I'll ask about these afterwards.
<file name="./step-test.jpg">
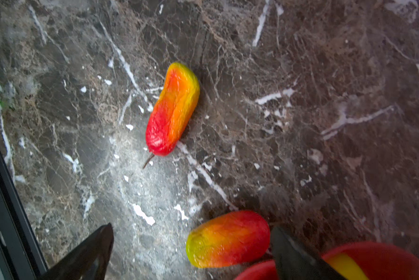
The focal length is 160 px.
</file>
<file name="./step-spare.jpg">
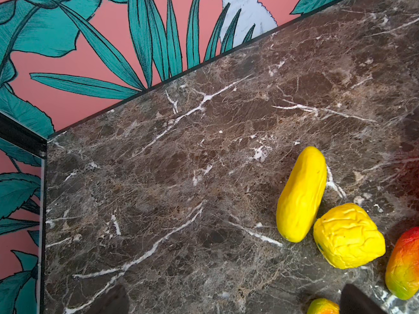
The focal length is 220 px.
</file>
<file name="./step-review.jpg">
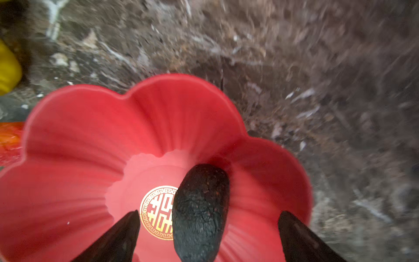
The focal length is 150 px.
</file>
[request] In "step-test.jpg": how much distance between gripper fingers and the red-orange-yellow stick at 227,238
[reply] It's 2.5 in.
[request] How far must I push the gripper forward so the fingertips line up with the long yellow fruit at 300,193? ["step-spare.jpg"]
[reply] It's 6.7 in.
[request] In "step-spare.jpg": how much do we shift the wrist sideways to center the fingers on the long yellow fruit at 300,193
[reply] Roughly 3.3 in to the right.
